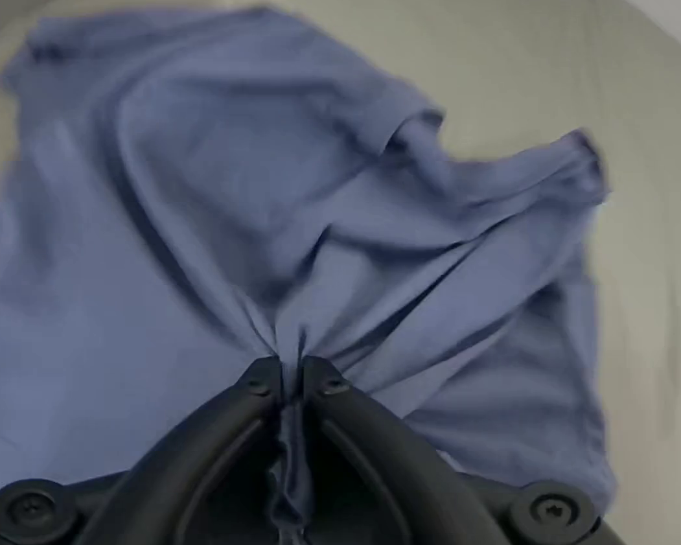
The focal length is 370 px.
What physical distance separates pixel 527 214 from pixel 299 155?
13.3cm

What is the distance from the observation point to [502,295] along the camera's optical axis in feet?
0.559

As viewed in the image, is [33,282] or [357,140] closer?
[33,282]

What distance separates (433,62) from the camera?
0.253m

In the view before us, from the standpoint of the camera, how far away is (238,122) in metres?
0.193

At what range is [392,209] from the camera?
0.591ft

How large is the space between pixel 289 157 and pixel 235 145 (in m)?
0.032

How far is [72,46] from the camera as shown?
7.45 inches

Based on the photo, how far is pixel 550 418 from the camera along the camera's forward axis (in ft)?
0.520

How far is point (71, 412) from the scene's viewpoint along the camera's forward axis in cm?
12.7

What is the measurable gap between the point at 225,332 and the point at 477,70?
0.274 meters

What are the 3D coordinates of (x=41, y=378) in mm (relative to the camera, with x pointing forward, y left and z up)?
(127, 131, -56)

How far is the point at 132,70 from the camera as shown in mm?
188

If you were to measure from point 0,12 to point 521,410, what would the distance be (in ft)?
1.696

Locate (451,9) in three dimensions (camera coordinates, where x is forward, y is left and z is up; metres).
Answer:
(0.296, -0.122, 0.256)

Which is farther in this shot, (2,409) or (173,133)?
(173,133)

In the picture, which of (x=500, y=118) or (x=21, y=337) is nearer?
(x=21, y=337)

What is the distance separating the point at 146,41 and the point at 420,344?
0.869 feet

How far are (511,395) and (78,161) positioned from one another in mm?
250

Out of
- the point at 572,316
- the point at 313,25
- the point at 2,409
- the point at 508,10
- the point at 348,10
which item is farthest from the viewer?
the point at 508,10

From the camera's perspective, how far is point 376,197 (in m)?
0.182

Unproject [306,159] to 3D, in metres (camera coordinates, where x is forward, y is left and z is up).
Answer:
(0.190, 0.018, 0.061)

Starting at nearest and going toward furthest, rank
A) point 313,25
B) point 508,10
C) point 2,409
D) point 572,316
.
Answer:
point 2,409 < point 572,316 < point 313,25 < point 508,10
